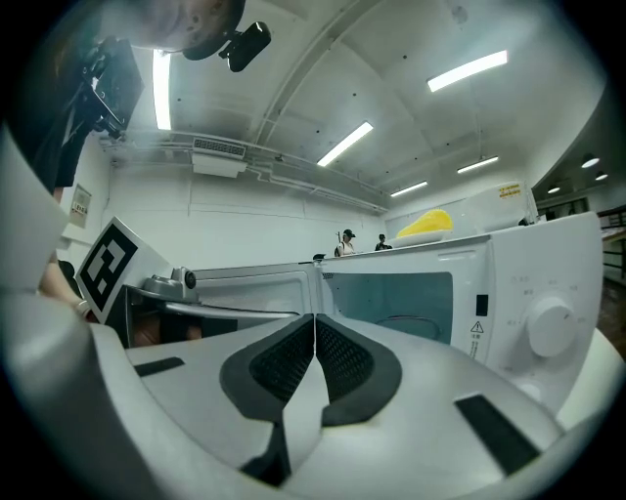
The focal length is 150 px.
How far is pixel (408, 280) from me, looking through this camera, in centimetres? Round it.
40

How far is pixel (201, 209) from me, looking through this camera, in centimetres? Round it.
240

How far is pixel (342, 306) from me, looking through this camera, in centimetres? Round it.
40

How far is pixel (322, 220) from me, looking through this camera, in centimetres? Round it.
383

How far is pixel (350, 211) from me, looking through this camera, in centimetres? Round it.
442

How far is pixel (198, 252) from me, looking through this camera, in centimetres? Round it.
230

